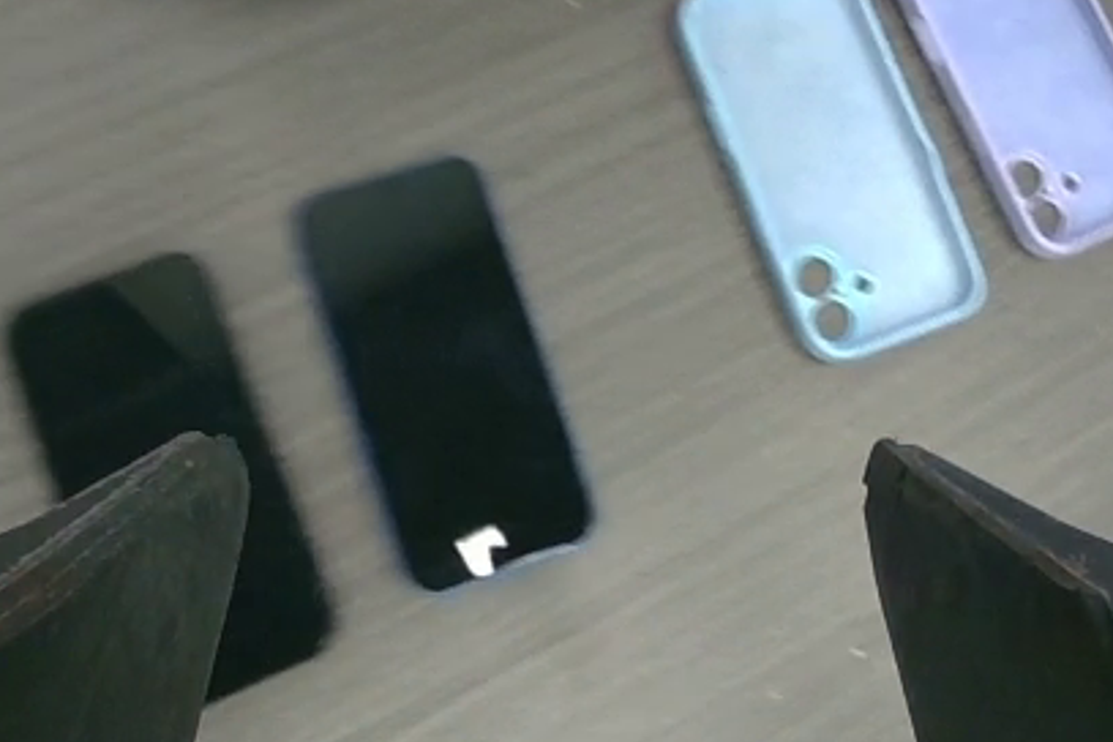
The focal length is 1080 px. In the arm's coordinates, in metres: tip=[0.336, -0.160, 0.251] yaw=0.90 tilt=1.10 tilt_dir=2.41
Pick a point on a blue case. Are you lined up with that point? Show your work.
Blue case: pixel (827, 148)
Going straight down, the gripper lands at: (483, 525)
Offset right in the image ≈ 0.129 m
Offset up in the image ≈ 0.143 m
Image right, in the arm's axes = (cos(yaw), sin(yaw)) = (cos(0.90), sin(0.90)) = (0.622, 0.783)
Image up, in the arm's axes = (-sin(yaw), cos(yaw)) = (-0.783, 0.622)
Move = offset right × image right + offset up × image up = 0.129 × (0.622, 0.783) + 0.143 × (-0.783, 0.622) = (-0.032, 0.190) m
Target = tip + move = (0.336, -0.160) + (-0.032, 0.190) = (0.304, 0.030) m
Distance to move = √((-0.032)² + 0.190²) = 0.193 m
Lined up (within 0.02 m)? 0.193 ≥ 0.02, so no
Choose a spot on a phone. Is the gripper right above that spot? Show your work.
Phone: pixel (451, 391)
Going straight down, the gripper lands at: (483, 525)
Offset right in the image ≈ -0.012 m
Offset up in the image ≈ 0.046 m
Image right, in the arm's axes = (cos(yaw), sin(yaw)) = (cos(0.90), sin(0.90)) = (0.622, 0.783)
Image up, in the arm's axes = (-sin(yaw), cos(yaw)) = (-0.783, 0.622)
Move = offset right × image right + offset up × image up = -0.012 × (0.622, 0.783) + 0.046 × (-0.783, 0.622) = (-0.043, 0.019) m
Target = tip + move = (0.336, -0.160) + (-0.043, 0.019) = (0.293, -0.141) m
Distance to move = √((-0.043)² + 0.019²) = 0.047 m
Lined up (within 0.02 m)? 0.047 ≥ 0.02, so no
